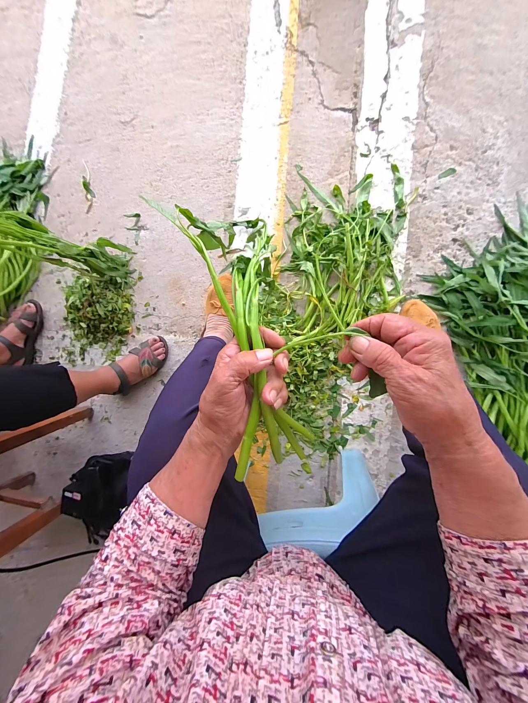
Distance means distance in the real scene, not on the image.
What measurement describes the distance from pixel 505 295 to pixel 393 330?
0.554m

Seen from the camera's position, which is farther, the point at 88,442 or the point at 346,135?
the point at 88,442

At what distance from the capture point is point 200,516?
256mm

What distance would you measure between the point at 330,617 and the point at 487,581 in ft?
0.438

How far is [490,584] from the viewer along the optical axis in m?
0.187

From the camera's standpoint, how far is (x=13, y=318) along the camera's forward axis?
0.776 m

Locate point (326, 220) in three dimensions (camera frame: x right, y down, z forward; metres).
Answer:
(0.171, -0.358, 0.664)

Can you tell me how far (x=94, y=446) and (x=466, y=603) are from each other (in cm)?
97.1

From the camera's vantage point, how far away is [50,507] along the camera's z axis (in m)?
0.691

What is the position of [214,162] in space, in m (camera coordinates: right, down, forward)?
(-0.147, -0.561, 0.722)

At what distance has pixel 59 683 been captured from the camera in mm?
165

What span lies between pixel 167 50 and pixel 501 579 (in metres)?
1.352

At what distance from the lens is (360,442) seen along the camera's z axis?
0.663 meters

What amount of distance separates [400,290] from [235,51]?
0.875 metres

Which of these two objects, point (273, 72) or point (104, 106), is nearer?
point (273, 72)

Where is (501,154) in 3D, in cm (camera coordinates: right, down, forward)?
(58.3, -48.4, 59.6)

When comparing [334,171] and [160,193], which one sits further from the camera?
[160,193]

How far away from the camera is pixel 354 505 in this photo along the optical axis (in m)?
0.435

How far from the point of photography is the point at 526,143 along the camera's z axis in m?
0.587

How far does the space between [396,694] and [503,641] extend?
0.091m

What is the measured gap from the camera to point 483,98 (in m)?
0.602
